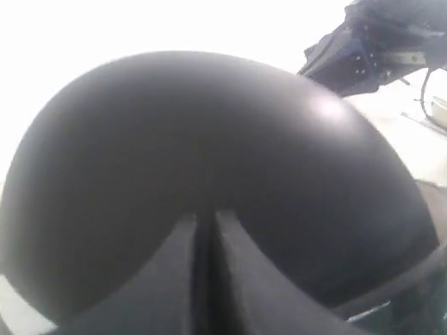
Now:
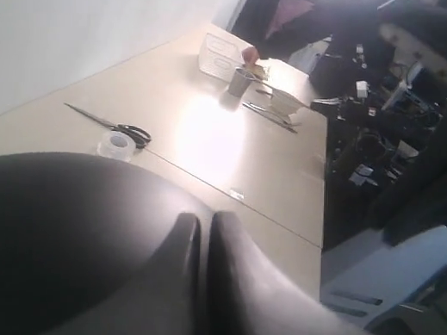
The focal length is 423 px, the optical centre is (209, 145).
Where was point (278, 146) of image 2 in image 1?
[439, 154]
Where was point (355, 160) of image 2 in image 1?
out of view
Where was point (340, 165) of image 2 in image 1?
out of view
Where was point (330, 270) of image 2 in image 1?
out of view
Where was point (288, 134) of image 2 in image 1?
out of view
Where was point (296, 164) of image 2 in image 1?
out of view
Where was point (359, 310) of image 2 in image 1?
out of view
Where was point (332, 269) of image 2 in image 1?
out of view
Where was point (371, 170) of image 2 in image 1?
out of view
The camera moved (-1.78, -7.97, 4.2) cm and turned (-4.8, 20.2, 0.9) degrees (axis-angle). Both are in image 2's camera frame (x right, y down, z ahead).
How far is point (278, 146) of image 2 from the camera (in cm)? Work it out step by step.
In image 1: (439, 154)
Lens distortion: small
Without the rotation = (439, 154) rotated by (4.8, -20.2, -0.9) degrees = (271, 117)
Shift in y = 117 - 146 = -29 px
Pixels from centre = 117 - 145 = -28 px
Depth = (focal length * move down - pixels from centre * move ahead) / shift = (423 * (-7.97) - (-28) * 4.2) / (-29) = (-3371.31 - (-117.6)) / (-29) = -3253.71 / (-29) = 112.2 cm
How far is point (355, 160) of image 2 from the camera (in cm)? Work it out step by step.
In image 1: out of view, so can't triangulate
Depth by eye ≈ 105.6 cm
